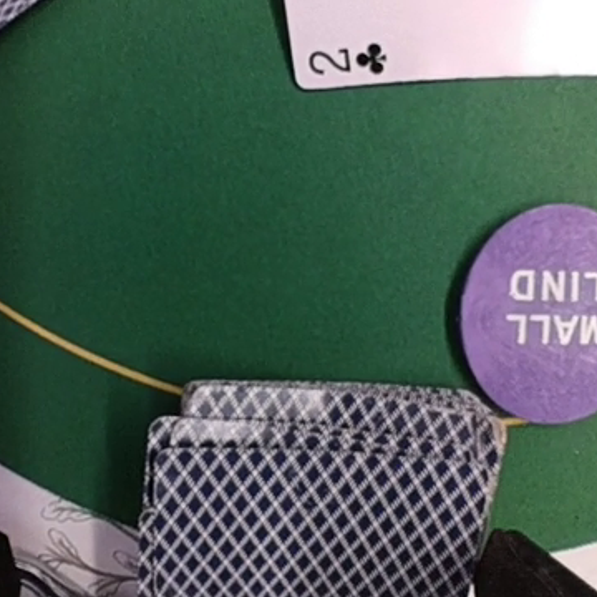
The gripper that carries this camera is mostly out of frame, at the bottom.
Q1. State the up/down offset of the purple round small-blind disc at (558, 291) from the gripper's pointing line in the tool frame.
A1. 41 millimetres up relative to the gripper axis.

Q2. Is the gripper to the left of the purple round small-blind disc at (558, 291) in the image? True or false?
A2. True.

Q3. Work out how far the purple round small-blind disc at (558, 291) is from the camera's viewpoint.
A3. 105 millimetres.

